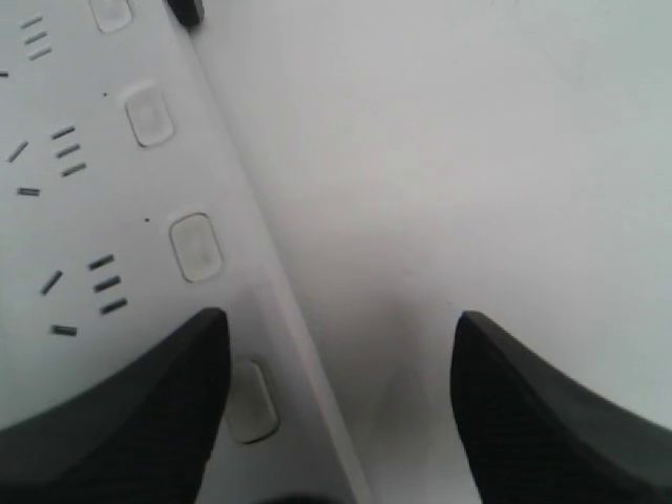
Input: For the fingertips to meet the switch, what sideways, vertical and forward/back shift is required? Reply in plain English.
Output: The end effector reaches the switch with its fingertips after moving 0.8 inches to the left, 0.3 inches down and 0.0 inches forward.
